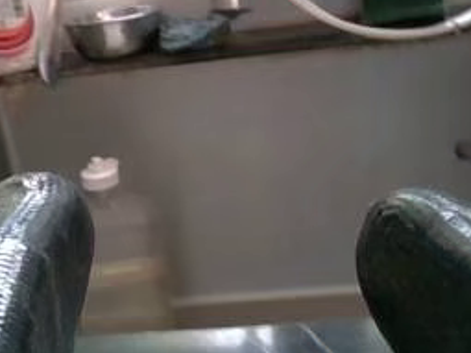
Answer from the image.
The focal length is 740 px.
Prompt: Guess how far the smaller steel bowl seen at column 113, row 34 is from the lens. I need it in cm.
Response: 60.2 cm

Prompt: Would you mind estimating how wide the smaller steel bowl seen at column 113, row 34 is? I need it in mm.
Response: 39 mm

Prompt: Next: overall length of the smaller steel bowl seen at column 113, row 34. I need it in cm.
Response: 7.0 cm

